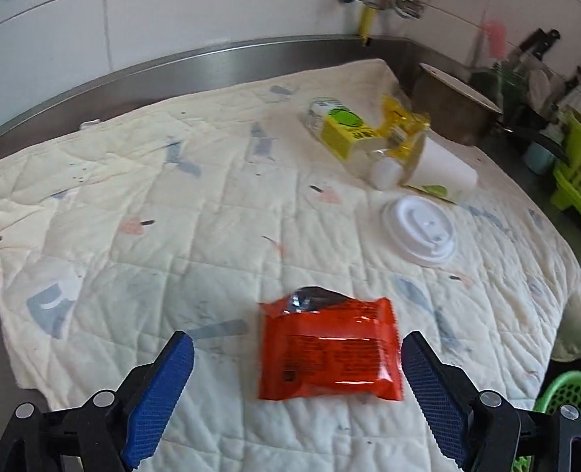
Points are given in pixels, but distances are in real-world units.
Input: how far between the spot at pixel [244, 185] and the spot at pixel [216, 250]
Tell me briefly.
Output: Around 3.6 in, point to point.
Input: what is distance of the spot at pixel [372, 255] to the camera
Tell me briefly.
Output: Depth: 11.5 in.
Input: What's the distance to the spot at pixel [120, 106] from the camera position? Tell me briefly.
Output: Somewhere near 10.9 in.
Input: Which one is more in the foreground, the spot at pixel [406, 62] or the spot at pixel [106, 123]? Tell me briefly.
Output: It's the spot at pixel [106, 123].
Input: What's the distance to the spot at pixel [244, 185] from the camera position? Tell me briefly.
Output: The depth is 13.0 in.
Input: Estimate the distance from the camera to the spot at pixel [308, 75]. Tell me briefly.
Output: It's 17.8 in away.
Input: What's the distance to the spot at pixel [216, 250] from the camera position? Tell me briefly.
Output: Roughly 10.7 in from the viewpoint.
